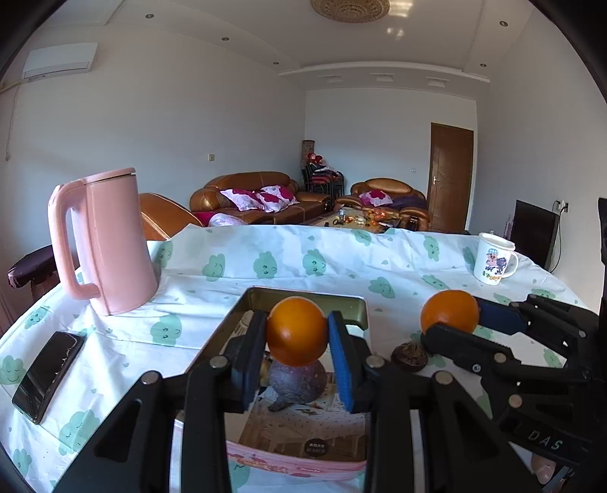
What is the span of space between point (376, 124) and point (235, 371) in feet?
15.464

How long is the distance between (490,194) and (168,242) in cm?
411.2

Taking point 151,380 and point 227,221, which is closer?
point 151,380

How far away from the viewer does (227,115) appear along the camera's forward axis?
2625 mm

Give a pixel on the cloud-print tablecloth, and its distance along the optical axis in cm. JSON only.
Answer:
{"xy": [266, 262], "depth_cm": 43.1}

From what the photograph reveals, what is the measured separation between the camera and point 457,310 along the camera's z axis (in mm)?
108

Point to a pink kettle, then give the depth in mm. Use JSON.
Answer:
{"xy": [110, 243], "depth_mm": 253}

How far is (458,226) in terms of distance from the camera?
3565 millimetres

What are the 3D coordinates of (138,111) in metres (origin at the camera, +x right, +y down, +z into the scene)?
(-1.594, -1.491, 1.567)

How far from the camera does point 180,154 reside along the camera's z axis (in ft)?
7.253

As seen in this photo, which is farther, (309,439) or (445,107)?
(445,107)

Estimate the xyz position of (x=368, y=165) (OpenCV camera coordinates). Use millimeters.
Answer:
(1370, -1796, 4029)

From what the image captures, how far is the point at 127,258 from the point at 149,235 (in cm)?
94.1

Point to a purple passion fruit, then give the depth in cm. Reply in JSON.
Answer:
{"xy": [297, 382], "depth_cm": 16.2}

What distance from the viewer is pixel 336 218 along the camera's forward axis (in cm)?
220.9

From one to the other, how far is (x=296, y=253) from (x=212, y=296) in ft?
0.596

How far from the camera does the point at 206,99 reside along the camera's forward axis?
7.368 feet

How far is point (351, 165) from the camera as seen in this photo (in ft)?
13.706

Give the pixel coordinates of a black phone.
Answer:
(49, 376)

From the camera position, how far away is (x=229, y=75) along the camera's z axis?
2.373 metres

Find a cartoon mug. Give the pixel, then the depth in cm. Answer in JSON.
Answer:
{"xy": [493, 262], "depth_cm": 35.9}

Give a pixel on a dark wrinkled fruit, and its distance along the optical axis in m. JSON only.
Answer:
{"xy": [409, 355], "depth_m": 0.206}

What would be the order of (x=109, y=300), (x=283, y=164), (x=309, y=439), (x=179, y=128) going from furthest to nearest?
(x=283, y=164) → (x=179, y=128) → (x=109, y=300) → (x=309, y=439)
